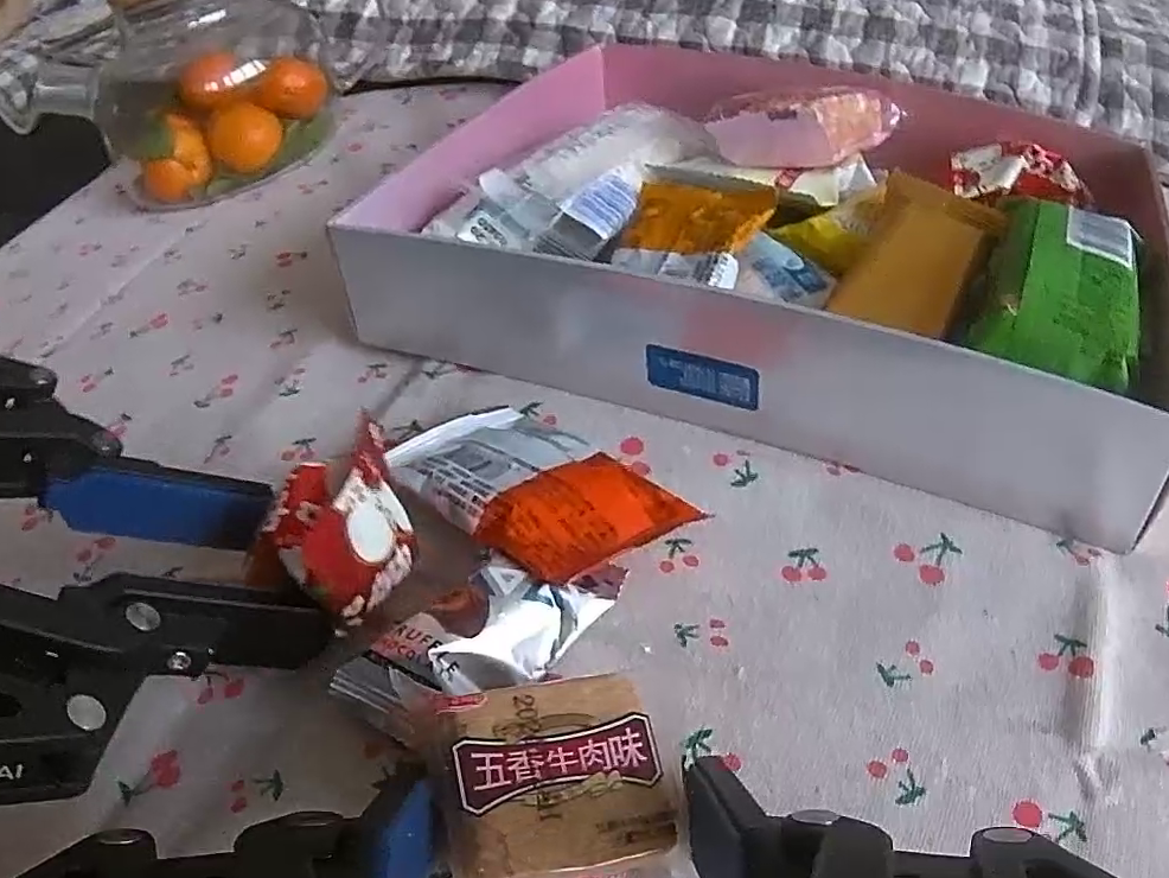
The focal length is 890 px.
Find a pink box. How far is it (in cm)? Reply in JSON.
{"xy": [990, 434], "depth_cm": 19.4}
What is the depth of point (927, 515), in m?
0.211
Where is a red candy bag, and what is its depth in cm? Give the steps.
Location: (344, 546)
Endpoints: (283, 486), (415, 548)
Size in the image = √((415 − 283)² + (548 − 486)²) = 146 px
Physical size ≈ 3.0 cm
Distance = focal length × physical size / size in the image = 890 × 3.0 / 146 = 18.3 cm
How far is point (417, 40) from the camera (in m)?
0.422
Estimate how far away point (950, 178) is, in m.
0.288
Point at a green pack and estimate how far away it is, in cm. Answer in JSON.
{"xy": [1062, 273], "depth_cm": 20.4}
